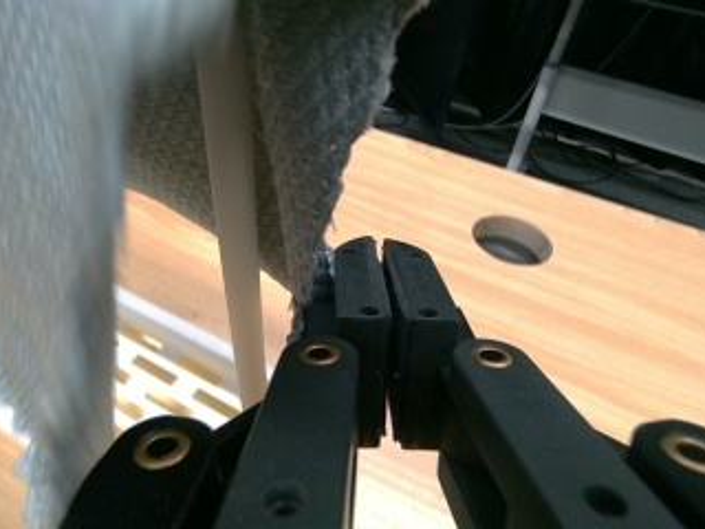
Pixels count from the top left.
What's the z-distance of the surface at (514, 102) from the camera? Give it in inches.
70.4
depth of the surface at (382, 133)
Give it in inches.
15.5
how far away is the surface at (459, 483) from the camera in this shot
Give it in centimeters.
7.2
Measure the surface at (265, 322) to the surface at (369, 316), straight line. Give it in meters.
0.167
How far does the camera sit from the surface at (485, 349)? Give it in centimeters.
7.3
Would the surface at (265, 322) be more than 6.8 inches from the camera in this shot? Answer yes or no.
yes
